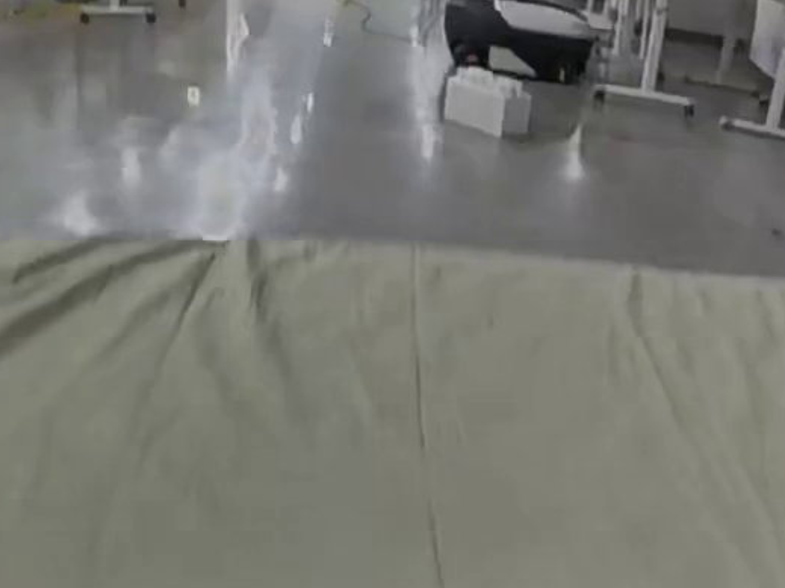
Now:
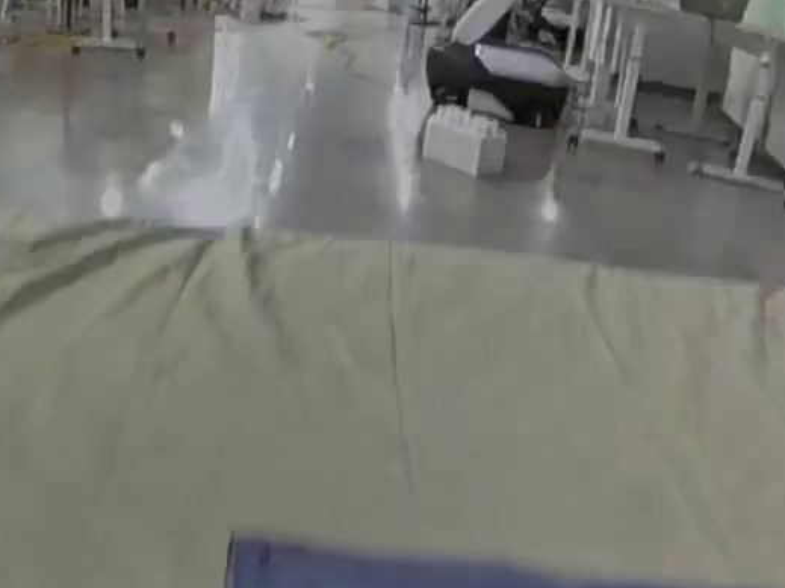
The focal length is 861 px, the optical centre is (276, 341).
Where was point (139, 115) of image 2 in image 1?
[153, 83]
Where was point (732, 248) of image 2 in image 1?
[768, 209]
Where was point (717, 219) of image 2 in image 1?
[750, 176]
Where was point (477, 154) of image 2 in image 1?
[500, 116]
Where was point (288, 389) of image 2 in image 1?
[296, 449]
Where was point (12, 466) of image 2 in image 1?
out of view
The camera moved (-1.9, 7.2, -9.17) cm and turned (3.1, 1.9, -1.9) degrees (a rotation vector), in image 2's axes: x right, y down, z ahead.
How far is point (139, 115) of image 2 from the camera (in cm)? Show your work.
Match in image 1: (153, 83)
Lens distortion: too large to triangulate
Depth by eye ~ 383.7 cm
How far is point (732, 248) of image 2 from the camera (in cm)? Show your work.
Match in image 1: (768, 209)
Lens distortion: too large to triangulate
Depth by eye ~ 272.1 cm
